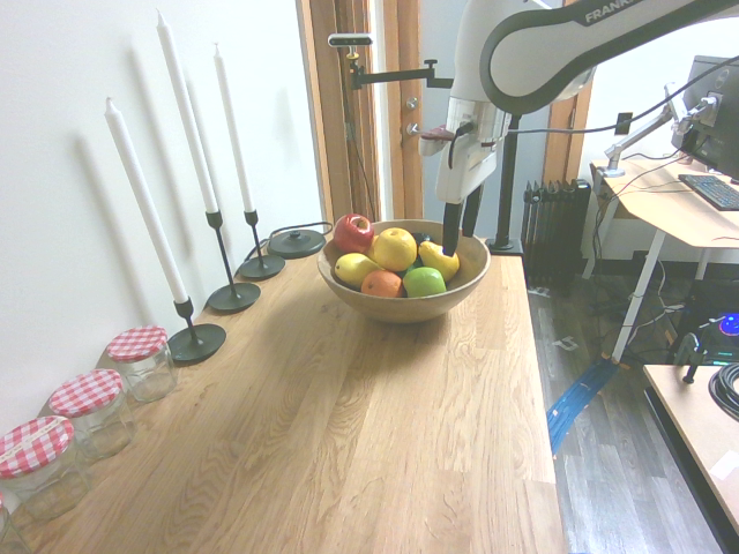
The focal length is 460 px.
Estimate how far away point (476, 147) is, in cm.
60.7
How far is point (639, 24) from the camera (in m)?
0.416
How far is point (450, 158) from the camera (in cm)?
57.8
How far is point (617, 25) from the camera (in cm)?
42.4
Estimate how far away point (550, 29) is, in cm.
44.8
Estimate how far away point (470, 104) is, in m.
0.597
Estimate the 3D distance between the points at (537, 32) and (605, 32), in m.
0.062
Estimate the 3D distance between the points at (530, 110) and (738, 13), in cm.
18.6
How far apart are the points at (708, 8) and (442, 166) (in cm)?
29.4
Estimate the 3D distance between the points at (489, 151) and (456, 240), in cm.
14.5
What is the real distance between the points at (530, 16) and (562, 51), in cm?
5.0
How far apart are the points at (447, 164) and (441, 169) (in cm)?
1.0
